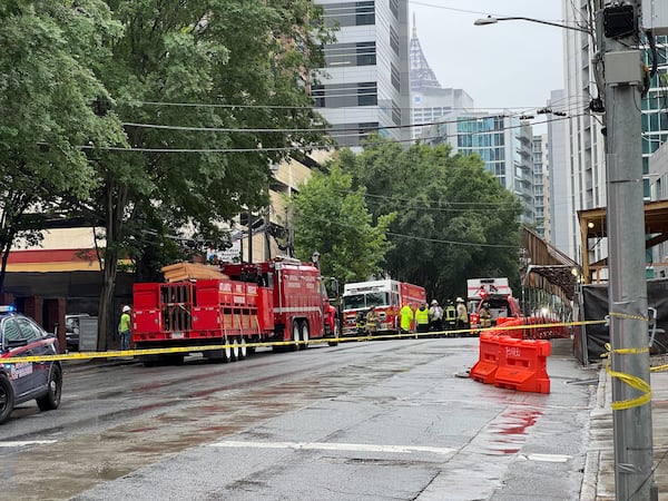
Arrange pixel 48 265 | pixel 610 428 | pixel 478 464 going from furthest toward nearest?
pixel 48 265 → pixel 610 428 → pixel 478 464

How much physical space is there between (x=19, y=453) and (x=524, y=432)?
5949 millimetres

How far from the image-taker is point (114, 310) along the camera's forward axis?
4912cm

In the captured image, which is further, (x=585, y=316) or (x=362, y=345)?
(x=362, y=345)

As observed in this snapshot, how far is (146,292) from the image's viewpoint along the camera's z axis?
91.5ft

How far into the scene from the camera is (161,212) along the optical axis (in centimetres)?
3722

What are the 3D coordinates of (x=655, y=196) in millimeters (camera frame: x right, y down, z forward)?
(17607, -2960, 55125)

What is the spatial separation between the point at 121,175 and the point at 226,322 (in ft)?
17.3

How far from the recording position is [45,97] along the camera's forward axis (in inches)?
803

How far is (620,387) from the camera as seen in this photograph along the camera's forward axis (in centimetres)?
706

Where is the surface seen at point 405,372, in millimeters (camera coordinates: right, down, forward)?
(1549, 2629, 21688)

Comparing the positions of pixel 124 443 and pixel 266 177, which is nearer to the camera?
pixel 124 443

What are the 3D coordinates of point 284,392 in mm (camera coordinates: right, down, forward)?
(-847, 2426, 17188)

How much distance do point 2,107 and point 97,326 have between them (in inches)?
637

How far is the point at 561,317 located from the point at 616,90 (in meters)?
40.1

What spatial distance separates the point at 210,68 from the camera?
96.2 ft

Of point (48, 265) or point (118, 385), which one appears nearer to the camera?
point (118, 385)

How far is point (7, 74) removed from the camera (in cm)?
1984

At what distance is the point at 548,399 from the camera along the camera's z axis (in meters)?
16.4

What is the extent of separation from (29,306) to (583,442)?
27.5 meters

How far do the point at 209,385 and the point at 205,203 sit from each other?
17119 mm

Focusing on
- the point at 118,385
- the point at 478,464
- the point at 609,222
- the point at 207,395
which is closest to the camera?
the point at 609,222

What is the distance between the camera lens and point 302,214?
202 feet
